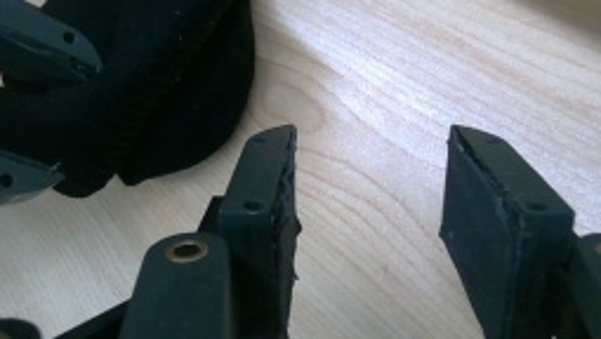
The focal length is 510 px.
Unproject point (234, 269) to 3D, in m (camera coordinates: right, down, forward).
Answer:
(-0.009, 0.014, 0.075)

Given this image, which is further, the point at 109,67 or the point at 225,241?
the point at 109,67

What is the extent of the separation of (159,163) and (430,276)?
0.300ft

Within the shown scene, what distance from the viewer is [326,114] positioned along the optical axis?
16.1cm

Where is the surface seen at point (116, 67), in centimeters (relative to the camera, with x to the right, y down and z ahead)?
(-5.4, -3.0, 15.2)

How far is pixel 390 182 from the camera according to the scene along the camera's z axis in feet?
0.488

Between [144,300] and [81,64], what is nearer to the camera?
[144,300]

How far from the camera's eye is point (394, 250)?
144 mm

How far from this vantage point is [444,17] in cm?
15.5

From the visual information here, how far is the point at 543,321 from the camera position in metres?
0.072

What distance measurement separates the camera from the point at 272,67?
173mm

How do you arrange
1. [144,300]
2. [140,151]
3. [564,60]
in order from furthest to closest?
[140,151], [564,60], [144,300]

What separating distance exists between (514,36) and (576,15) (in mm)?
18

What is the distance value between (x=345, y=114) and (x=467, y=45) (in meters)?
0.043

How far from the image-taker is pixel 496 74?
14.5cm

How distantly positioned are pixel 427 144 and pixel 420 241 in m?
0.028

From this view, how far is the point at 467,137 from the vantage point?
91mm

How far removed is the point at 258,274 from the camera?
7.5cm

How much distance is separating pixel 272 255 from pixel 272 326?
1.2 cm

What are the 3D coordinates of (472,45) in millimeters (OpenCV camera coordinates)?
(52, -37, 150)

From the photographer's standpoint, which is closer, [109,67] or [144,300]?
[144,300]

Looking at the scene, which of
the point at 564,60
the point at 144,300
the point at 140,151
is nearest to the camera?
the point at 144,300

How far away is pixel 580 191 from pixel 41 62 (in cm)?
14.2
